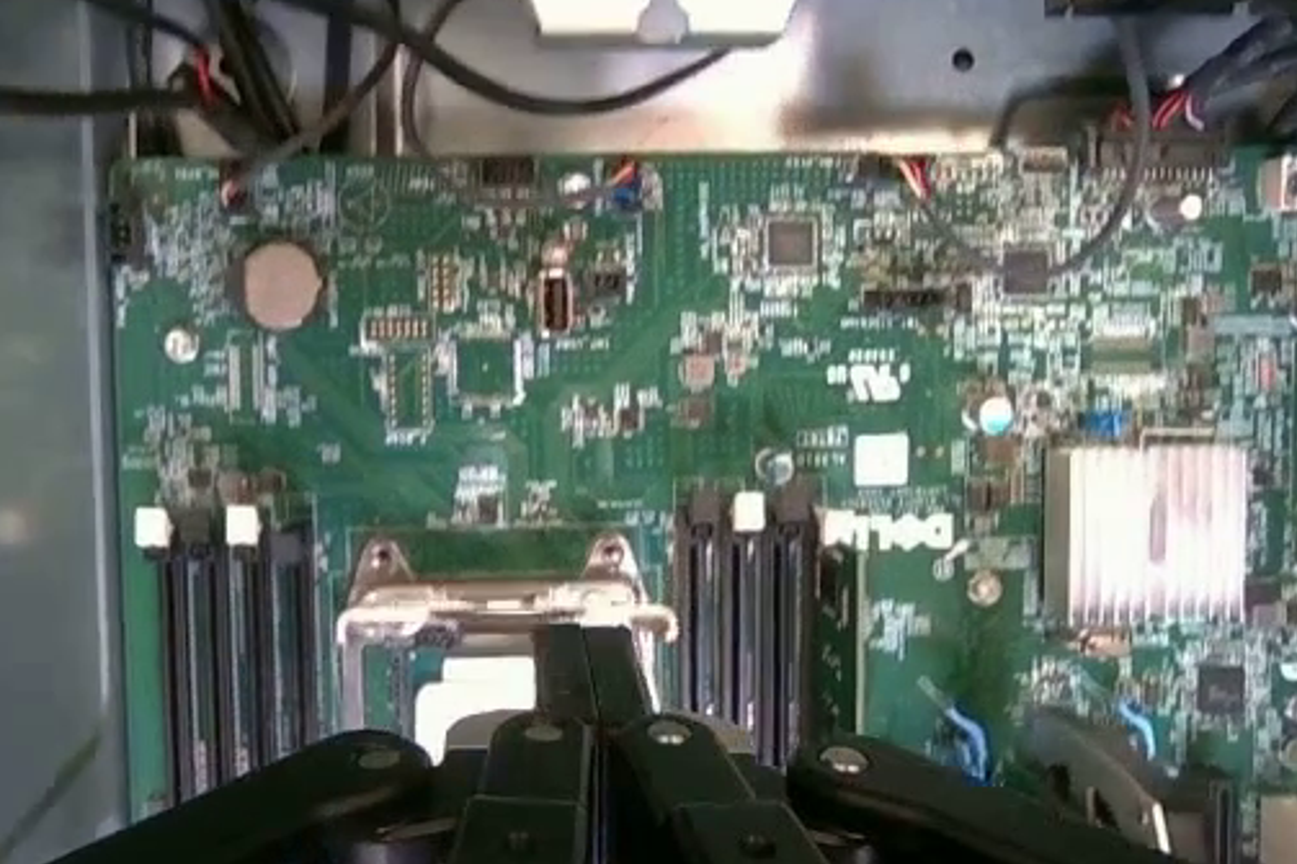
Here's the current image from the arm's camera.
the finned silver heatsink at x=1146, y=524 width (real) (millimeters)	48
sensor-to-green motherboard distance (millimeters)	246
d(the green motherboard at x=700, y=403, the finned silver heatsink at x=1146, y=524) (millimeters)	110
